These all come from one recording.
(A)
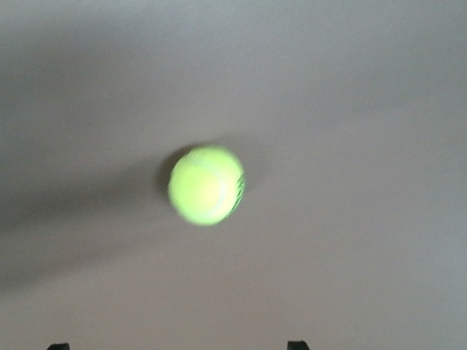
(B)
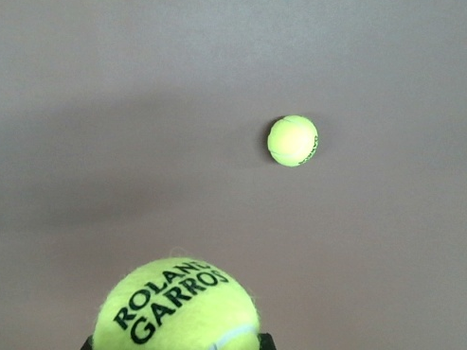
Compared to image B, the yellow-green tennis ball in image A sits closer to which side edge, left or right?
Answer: left
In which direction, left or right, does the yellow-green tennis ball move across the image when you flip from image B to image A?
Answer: left
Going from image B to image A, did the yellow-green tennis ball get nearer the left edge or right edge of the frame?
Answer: left edge
